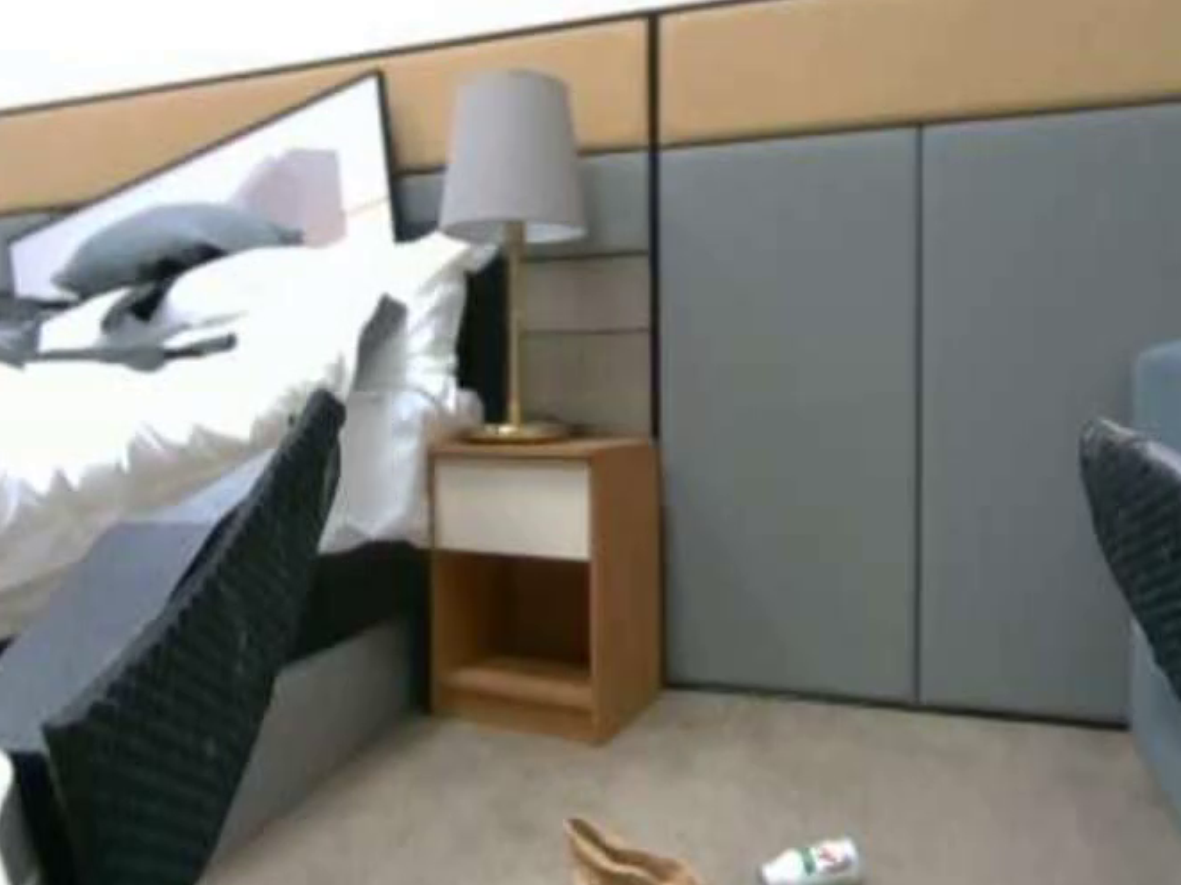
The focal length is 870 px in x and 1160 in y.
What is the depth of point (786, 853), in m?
1.09
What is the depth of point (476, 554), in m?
1.79
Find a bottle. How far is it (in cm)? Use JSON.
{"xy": [818, 869], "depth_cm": 108.0}
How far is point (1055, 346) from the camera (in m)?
1.60
